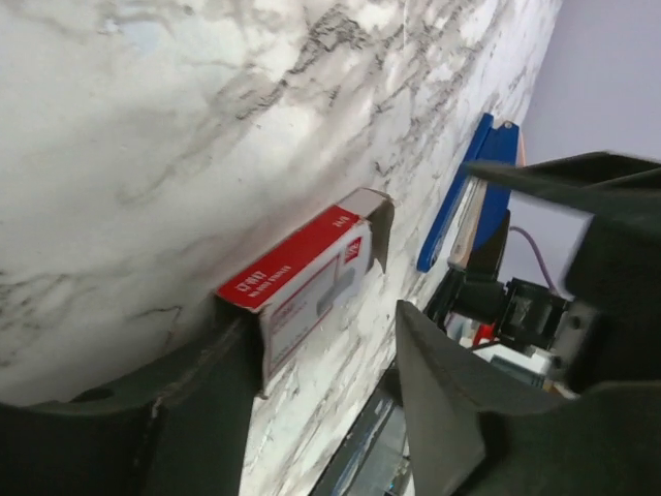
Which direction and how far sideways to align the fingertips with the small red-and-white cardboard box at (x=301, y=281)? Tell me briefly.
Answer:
0.008 meters to the left, more or less.
